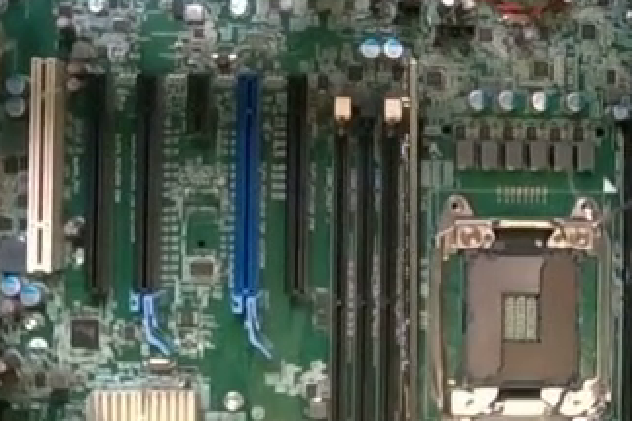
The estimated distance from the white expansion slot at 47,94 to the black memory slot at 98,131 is 0.024 metres.
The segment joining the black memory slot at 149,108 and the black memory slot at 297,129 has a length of 0.061 metres.
